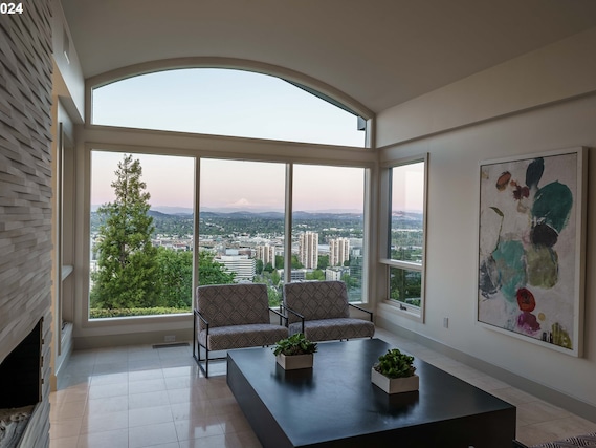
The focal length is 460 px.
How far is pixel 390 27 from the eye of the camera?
176 inches

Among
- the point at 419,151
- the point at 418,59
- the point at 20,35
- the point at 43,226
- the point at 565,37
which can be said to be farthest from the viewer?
the point at 419,151

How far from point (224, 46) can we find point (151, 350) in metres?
3.64

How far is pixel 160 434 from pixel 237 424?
552 millimetres

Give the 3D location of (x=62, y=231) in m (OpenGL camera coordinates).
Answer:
(-2.45, -0.08, -4.87)

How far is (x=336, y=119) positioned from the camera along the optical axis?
6.63 m

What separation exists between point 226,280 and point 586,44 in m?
4.67

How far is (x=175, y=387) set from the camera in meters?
4.25

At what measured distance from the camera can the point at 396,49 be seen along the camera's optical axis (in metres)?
4.86

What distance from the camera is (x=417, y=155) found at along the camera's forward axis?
596 cm

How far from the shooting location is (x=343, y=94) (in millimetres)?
6478

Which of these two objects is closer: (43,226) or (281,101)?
(43,226)

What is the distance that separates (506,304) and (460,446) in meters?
2.00

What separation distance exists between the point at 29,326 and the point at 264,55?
4.32m

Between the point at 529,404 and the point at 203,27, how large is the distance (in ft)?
15.7

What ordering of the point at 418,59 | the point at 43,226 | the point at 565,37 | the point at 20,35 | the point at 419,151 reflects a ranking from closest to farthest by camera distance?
the point at 20,35, the point at 43,226, the point at 565,37, the point at 418,59, the point at 419,151

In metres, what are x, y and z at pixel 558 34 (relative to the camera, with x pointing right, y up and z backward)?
(2.16, 1.57, -3.76)

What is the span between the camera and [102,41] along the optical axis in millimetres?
4678

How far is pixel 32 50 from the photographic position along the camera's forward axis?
227 cm

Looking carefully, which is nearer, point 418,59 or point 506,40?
point 506,40

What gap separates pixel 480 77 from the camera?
4.71m

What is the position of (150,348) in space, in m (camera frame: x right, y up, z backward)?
(-1.73, -1.46, -5.47)

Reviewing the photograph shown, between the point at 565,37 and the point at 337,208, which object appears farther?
the point at 337,208
